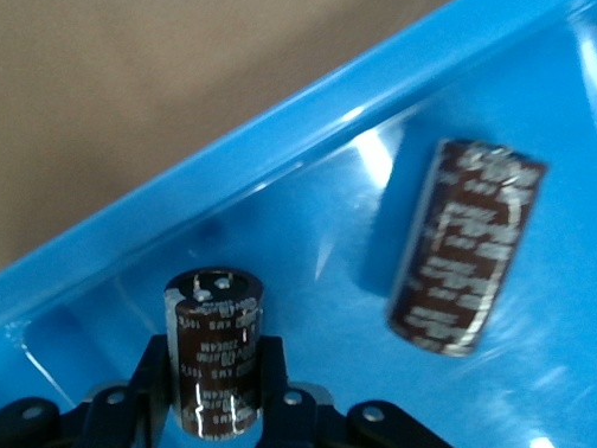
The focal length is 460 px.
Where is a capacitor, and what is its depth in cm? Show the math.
Location: (213, 349)
Edges: (213, 267), (213, 440)
Span in the image = 440 - 267 = 173 px
Real span ~ 5.2 cm
Distance = focal length * real span / span in the image = 460 * 5.2 / 173 = 13.8 cm
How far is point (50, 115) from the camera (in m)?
0.141
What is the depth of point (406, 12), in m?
0.133
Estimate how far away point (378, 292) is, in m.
0.159
